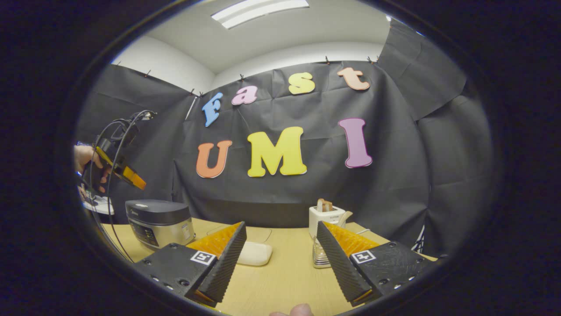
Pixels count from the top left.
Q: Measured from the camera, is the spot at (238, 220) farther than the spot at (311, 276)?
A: yes
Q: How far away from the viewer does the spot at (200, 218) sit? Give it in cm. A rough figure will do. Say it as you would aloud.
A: ninety-four centimetres
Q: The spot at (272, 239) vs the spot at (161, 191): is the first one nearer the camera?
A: yes
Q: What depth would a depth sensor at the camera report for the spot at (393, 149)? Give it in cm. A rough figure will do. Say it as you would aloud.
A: sixty centimetres
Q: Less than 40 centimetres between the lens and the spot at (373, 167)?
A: no
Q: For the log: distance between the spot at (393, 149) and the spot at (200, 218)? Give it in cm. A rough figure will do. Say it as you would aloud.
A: one hundred thirty-nine centimetres
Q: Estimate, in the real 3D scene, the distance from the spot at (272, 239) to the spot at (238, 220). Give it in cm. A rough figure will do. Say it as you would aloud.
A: thirty-two centimetres
